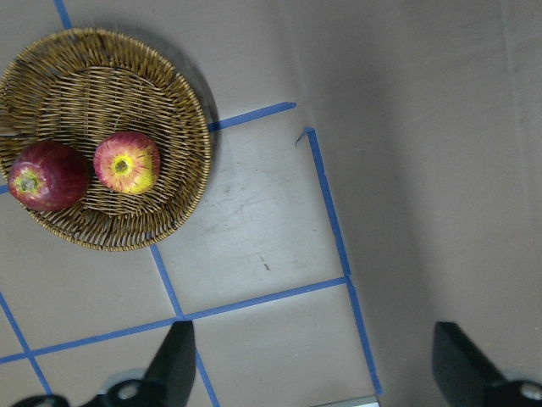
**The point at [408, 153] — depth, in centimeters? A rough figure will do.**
48

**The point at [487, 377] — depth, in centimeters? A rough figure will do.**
11

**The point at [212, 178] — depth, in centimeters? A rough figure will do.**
50

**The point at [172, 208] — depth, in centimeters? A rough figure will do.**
49

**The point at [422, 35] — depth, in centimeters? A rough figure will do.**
44

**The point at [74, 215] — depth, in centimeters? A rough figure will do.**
50

